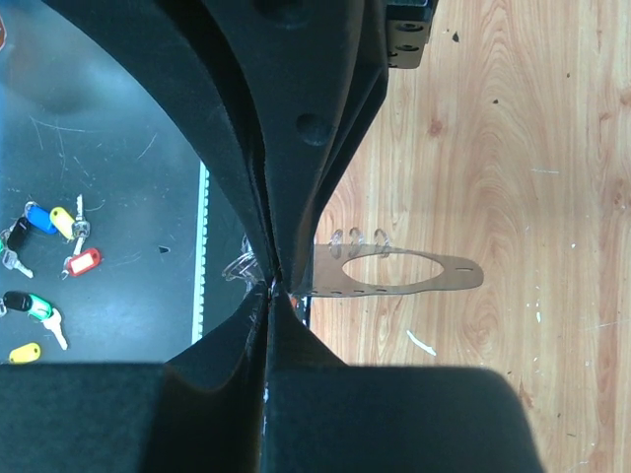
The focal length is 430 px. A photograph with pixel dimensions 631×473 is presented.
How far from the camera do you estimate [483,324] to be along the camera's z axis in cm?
40.5

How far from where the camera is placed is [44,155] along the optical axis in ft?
1.70

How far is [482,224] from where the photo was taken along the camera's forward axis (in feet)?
1.33

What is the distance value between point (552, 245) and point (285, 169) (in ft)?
1.21

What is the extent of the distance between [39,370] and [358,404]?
25mm

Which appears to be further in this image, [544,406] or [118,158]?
[118,158]

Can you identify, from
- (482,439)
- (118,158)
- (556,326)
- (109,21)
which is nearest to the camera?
(482,439)

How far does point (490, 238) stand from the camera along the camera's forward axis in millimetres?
405

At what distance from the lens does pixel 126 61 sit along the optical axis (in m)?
0.07

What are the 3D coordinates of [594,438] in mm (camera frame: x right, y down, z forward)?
(241, 175, 384)

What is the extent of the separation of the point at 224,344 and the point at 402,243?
351mm

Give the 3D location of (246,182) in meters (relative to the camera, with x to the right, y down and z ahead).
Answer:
(-0.017, -0.013, 0.106)

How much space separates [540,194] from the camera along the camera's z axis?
39.7 cm

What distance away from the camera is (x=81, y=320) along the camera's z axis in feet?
1.64

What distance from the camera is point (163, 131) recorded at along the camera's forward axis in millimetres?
480

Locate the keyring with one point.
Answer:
(459, 275)

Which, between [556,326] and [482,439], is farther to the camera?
[556,326]

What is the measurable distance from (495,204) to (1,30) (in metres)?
0.64
